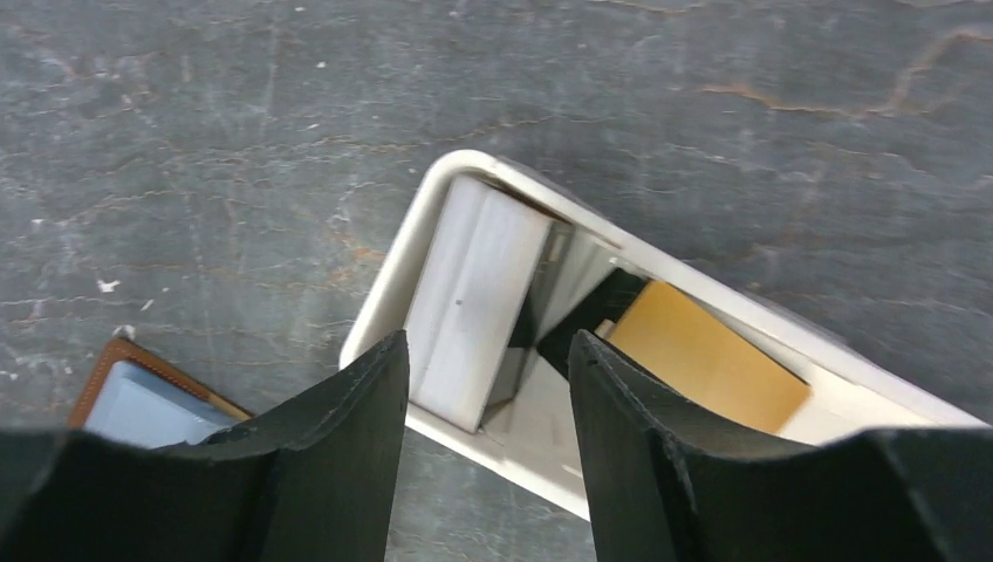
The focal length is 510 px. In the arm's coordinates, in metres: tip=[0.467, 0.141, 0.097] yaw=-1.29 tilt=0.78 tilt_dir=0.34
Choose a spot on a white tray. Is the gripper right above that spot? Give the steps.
White tray: at (526, 450)
Where the gripper would land: (495, 319)
Offset right in the image: about 0.012 m
Offset up in the image: about -0.052 m
Image right, in the arm's axes = (cos(yaw), sin(yaw)) = (cos(-1.29), sin(-1.29)) = (0.277, -0.961)
Image up, in the arm's axes = (-sin(yaw), cos(yaw)) = (0.961, 0.277)
Move = offset right * image right + offset up * image up = 0.012 * (0.277, -0.961) + (-0.052) * (0.961, 0.277) = (-0.047, -0.026) m
Target = tip + move = (0.467, 0.141) + (-0.047, -0.026) = (0.420, 0.115) m
Distance to move = sqrt((-0.047)^2 + (-0.026)^2) = 0.054 m
Lined up (within 0.02 m)? 0.054 >= 0.02, so no
